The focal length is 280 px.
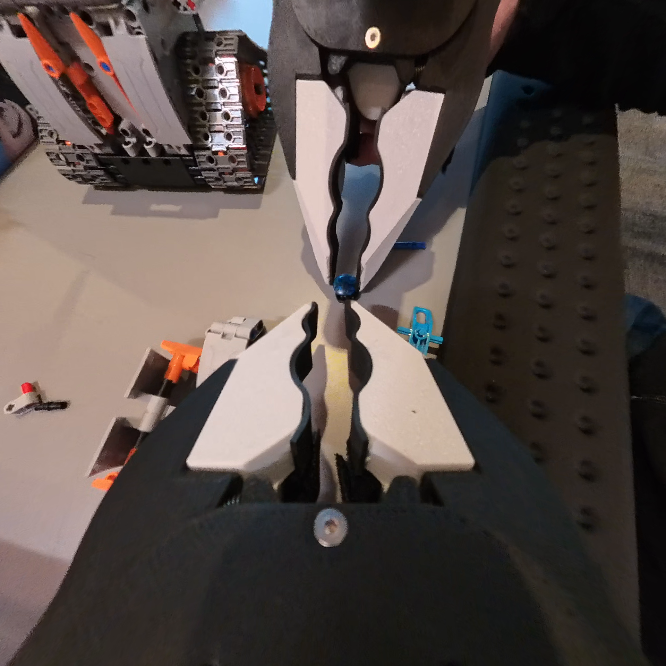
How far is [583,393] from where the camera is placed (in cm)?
14.7

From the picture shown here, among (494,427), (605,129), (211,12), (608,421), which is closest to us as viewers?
(494,427)

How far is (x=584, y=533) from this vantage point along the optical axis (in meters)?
0.12

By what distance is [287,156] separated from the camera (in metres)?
0.14

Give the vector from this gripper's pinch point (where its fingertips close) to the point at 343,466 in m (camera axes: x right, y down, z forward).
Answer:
(0.006, 0.091, 0.006)

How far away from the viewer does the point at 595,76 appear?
207 mm

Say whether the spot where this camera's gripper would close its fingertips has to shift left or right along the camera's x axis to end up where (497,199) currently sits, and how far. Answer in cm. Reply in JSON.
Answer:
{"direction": "right", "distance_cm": 11.6}

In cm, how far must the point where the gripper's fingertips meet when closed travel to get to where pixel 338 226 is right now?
9.6

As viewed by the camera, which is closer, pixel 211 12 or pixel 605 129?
pixel 605 129

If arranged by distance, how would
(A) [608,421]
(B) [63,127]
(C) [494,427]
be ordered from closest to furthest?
1. (C) [494,427]
2. (A) [608,421]
3. (B) [63,127]

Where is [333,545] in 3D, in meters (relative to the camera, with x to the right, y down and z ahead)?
(0.000, 0.036, 0.048)

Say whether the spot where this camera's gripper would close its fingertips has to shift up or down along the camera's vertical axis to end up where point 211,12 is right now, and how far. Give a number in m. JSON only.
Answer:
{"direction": "up", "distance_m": 0.375}

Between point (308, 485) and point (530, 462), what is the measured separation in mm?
120

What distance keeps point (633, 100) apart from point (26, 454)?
49.0 cm

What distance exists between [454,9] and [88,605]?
0.623 feet

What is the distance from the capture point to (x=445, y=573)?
0.143 ft

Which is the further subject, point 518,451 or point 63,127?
point 63,127

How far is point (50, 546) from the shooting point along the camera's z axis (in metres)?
0.15

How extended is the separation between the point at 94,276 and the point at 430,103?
0.25 metres

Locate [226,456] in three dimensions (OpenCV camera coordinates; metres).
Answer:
(-0.025, 0.029, 0.065)

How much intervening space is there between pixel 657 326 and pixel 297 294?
45.2 centimetres

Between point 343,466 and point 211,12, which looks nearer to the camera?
point 343,466

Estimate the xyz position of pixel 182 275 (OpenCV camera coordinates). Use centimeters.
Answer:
(-11.2, -4.3, 20.8)

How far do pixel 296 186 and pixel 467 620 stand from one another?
0.17 m

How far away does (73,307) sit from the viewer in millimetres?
203

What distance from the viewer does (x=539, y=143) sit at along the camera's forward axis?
0.21m

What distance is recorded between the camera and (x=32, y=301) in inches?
8.11
